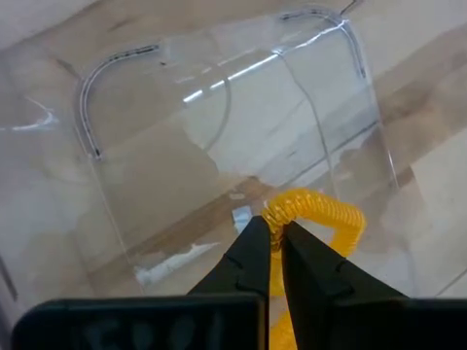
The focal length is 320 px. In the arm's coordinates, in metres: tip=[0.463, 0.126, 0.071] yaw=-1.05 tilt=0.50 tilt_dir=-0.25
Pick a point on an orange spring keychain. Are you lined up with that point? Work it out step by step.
Orange spring keychain: pixel (318, 211)
Going straight down, the gripper lands at: (234, 217)
Gap right in the picture: about 0.015 m
Gap up in the picture: about 0.008 m
Picture right, in the arm's axes = (cos(yaw), sin(yaw)) = (cos(-1.05), sin(-1.05)) = (0.498, -0.867)
Picture up, in the arm's axes = (-sin(yaw), cos(yaw)) = (0.867, 0.498)
Move = gap right * picture right + gap up * picture up = 0.015 * (0.498, -0.867) + 0.008 * (0.867, 0.498) = (0.014, -0.009) m
Goal = tip + move = (0.463, 0.126) + (0.014, -0.009) = (0.477, 0.117) m
Length of the move = sqrt(0.014^2 + (-0.009)^2) = 0.017 m
Lined up (within 0.02 m)? 0.017 < 0.02, so yes
